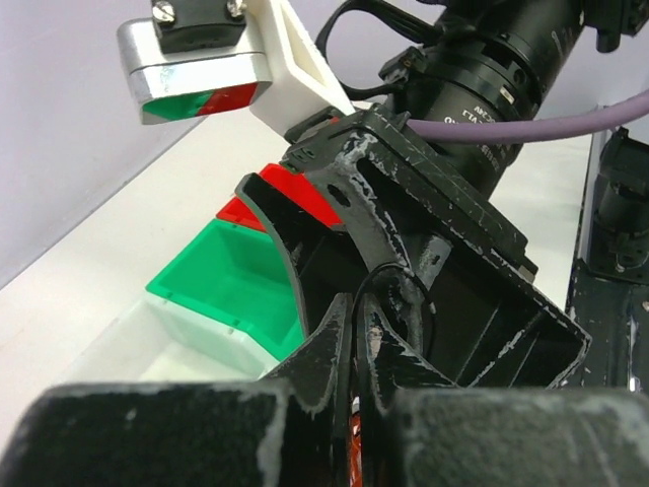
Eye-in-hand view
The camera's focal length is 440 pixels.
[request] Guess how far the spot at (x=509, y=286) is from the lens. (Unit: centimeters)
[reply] Approximately 12.1 centimeters
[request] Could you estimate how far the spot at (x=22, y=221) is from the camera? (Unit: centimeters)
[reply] Approximately 66.8 centimeters
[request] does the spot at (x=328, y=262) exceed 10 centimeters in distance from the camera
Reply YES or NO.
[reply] YES
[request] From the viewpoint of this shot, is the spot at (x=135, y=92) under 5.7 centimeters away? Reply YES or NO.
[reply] NO
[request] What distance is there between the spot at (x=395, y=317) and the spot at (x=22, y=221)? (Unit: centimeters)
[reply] Approximately 71.0 centimeters
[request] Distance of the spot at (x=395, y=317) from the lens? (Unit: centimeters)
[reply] Approximately 12.4 centimeters
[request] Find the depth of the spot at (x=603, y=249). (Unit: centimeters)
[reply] Approximately 50.5 centimeters
